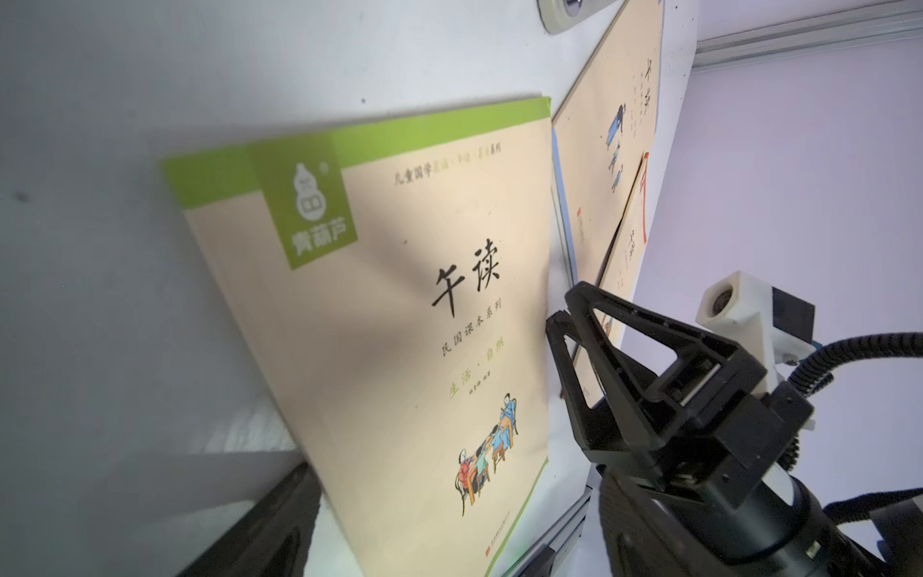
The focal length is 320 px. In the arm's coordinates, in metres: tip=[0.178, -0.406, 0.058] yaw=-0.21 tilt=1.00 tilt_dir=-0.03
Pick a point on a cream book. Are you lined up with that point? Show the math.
Cream book: pixel (379, 319)
Where the gripper would land if it went straight down: (378, 433)
Error right in the image ≈ 0.003 m
Error up in the image ≈ 0.039 m
Image right, in the arm's axes = (cos(yaw), sin(yaw)) = (cos(-0.21), sin(-0.21)) = (0.978, -0.208)
Image up, in the arm's axes = (-sin(yaw), cos(yaw)) = (0.208, 0.978)
Move = error right × image right + error up × image up = 0.003 × (0.978, -0.208) + 0.039 × (0.208, 0.978) = (0.011, 0.038) m
Target = tip + move = (0.178, -0.406) + (0.011, 0.038) = (0.189, -0.368) m
Distance to move = √(0.011² + 0.038²) = 0.040 m
Lined up (within 0.02 m)? 0.040 ≥ 0.02, so no
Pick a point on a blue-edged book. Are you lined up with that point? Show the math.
Blue-edged book: pixel (599, 165)
Where the gripper would land if it went straight down: (378, 433)
Error right in the image ≈ 0.212 m
Error up in the image ≈ 0.088 m
Image right, in the arm's axes = (cos(yaw), sin(yaw)) = (cos(-0.21), sin(-0.21)) = (0.978, -0.208)
Image up, in the arm's axes = (-sin(yaw), cos(yaw)) = (0.208, 0.978)
Move = error right × image right + error up × image up = 0.212 × (0.978, -0.208) + 0.088 × (0.208, 0.978) = (0.226, 0.042) m
Target = tip + move = (0.178, -0.406) + (0.226, 0.042) = (0.404, -0.364) m
Distance to move = √(0.226² + 0.042²) = 0.230 m
Lined up (within 0.02 m)? 0.230 ≥ 0.02, so no
